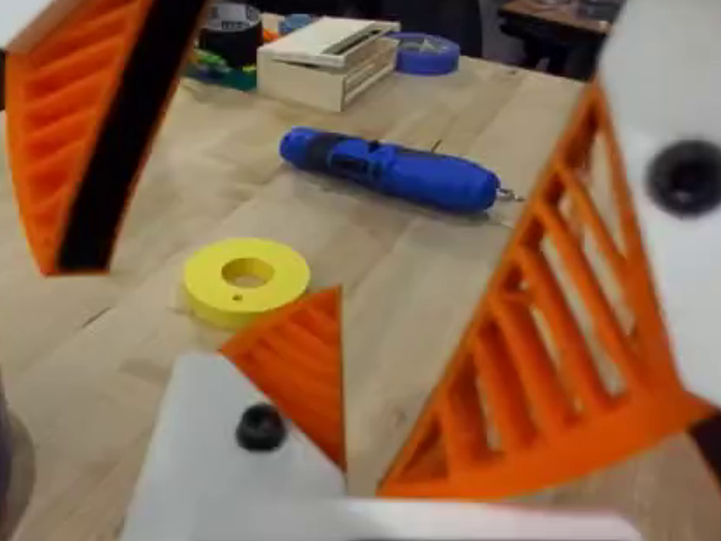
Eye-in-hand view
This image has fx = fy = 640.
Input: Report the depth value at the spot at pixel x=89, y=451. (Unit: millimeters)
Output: Depth: 331 millimeters.
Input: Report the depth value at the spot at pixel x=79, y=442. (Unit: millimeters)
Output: Depth: 335 millimeters.
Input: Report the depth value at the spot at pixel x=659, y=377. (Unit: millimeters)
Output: Depth: 114 millimeters.
